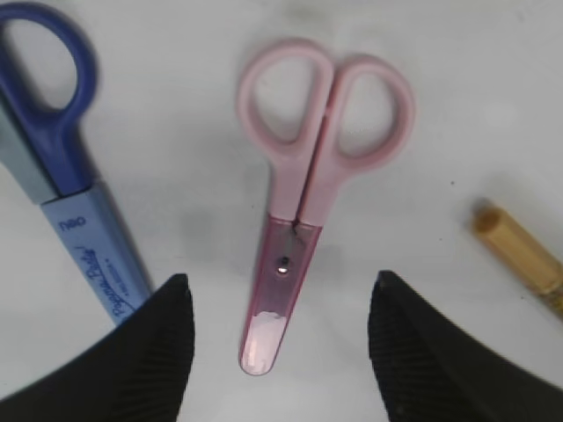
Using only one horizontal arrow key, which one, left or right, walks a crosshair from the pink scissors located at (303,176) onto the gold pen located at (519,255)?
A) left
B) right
B)
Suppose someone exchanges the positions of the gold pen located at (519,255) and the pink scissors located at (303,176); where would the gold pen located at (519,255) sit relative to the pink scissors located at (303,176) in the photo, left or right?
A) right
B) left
B)
